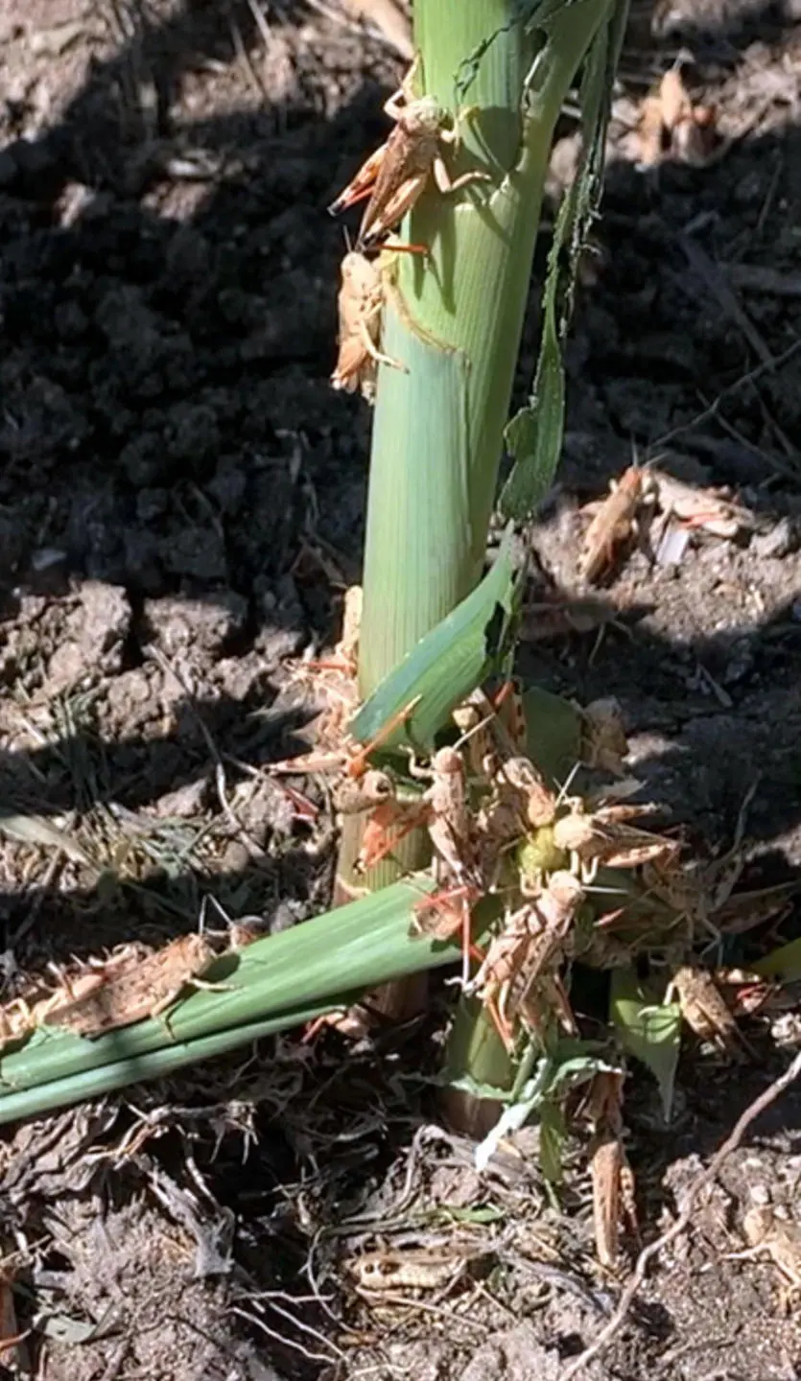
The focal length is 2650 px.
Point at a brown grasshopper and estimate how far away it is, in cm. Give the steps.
Position in the image: (609, 1166)
Edges: (605, 1070), (612, 1267)
Size in the image = sqrt((612 - 605)^2 + (1267 - 1070)^2) = 197 px
Actual size ≈ 4.3 cm
Depth = focal length * actual size / size in the image = 2650 * 4.3 / 197 = 57.8 cm
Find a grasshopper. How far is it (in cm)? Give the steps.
Position in the image: (404, 163)
Edges: (358, 248), (436, 101)
Size in the image = sqrt((436 - 358)^2 + (248 - 101)^2) = 166 px
Actual size ≈ 3.0 cm
Depth = focal length * actual size / size in the image = 2650 * 3.0 / 166 = 47.9 cm
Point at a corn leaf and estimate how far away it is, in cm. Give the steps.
Position in the image: (446, 663)
Edges: (369, 740), (509, 533)
Size in the image = sqrt((509 - 369)^2 + (740 - 533)^2) = 250 px
Actual size ≈ 4.8 cm
Depth = focal length * actual size / size in the image = 2650 * 4.8 / 250 = 50.9 cm
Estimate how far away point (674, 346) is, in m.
0.763
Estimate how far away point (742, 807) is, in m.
0.645
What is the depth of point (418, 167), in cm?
47.0
